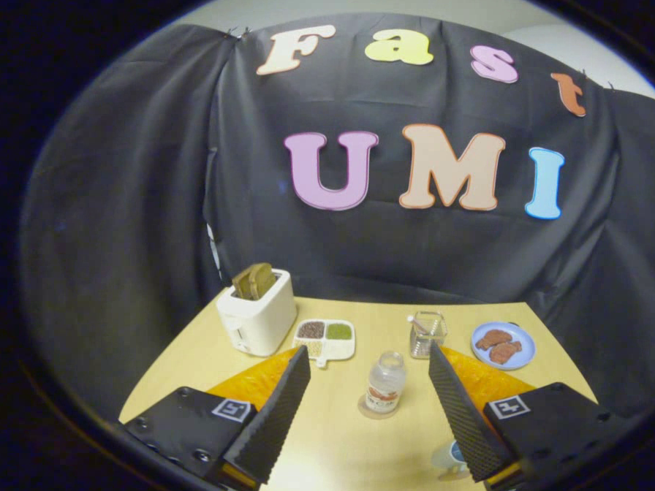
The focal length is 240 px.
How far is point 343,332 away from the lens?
58.3 cm

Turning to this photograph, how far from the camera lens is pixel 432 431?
0.896 ft

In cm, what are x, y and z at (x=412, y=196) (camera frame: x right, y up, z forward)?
(25.9, 17.7, 69.8)

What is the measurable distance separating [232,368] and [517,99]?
1.29m

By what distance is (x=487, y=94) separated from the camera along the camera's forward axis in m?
0.51

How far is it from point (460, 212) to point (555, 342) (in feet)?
1.92

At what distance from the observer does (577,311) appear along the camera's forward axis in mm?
589

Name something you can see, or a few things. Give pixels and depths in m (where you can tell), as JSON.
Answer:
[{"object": "tabletop", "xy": [341, 453]}, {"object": "bottle", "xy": [385, 383], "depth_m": 0.291}, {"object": "blue plate", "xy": [520, 362], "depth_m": 0.371}, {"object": "clear glass jar", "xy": [427, 335]}, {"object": "cup", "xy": [447, 458]}, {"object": "round coaster", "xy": [369, 412], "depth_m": 0.345}]

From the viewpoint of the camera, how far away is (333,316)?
677 mm

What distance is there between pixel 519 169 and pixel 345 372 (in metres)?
0.88

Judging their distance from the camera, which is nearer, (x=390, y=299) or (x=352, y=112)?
(x=352, y=112)

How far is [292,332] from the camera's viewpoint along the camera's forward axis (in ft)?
1.98

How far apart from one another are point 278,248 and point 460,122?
79.8 centimetres

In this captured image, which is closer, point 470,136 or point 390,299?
point 470,136

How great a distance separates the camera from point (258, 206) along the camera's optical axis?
32.57 inches

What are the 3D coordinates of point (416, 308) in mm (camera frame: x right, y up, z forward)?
(278, -232, 700)

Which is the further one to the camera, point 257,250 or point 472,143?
point 257,250

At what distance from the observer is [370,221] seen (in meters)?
0.76
